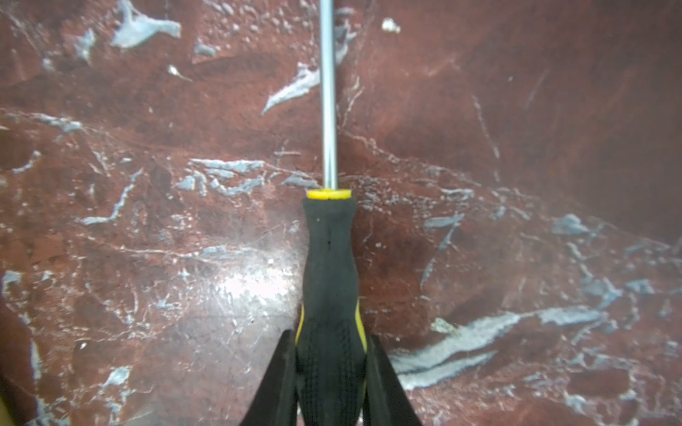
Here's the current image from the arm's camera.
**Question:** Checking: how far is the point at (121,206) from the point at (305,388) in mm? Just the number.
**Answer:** 96

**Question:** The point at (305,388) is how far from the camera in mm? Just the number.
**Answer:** 74

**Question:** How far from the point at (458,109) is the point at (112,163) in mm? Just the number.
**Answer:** 129

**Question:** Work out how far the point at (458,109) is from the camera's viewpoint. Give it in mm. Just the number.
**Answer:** 78

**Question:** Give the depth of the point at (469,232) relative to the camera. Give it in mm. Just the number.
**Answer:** 85

